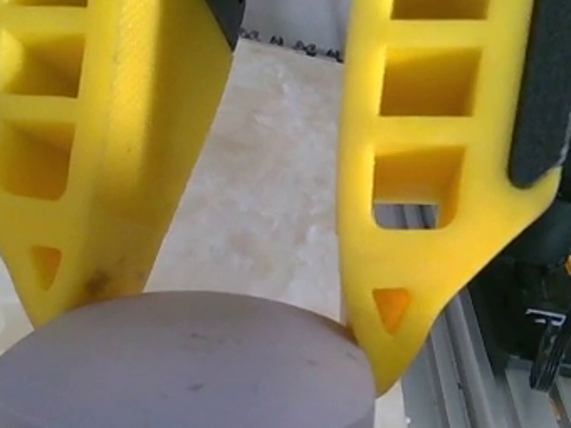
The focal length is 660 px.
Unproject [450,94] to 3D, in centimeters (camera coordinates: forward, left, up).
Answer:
(8.5, -2.1, 1.5)

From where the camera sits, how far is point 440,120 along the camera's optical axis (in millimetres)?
77

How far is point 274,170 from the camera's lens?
0.45 meters

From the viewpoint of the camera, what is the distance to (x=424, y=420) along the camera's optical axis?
0.32 metres

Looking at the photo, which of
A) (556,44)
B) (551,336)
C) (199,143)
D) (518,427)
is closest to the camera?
(556,44)

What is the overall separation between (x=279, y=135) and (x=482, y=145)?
408mm

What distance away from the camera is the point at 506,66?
7.5 cm

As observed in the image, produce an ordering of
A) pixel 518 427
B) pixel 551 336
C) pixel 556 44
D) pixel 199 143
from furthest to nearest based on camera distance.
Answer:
pixel 551 336 > pixel 518 427 > pixel 199 143 > pixel 556 44

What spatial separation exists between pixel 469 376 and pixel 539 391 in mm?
38

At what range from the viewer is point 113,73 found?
81 mm

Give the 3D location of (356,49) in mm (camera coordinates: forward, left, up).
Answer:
(77, -8, 19)

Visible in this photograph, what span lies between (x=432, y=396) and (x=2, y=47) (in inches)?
11.71

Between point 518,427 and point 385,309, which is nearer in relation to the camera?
point 385,309

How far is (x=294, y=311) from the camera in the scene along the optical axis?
3.33 inches

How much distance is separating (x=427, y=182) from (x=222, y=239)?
29.8cm

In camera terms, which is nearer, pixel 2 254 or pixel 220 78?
pixel 2 254

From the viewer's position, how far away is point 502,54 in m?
0.07

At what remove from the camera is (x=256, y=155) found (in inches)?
17.87

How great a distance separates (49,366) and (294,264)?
1.045ft

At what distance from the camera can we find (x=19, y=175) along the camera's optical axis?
8.9 centimetres

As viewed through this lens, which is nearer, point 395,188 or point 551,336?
point 395,188

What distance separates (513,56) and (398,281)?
0.03 m

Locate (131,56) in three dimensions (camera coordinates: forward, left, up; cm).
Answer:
(8.3, 1.9, 2.0)
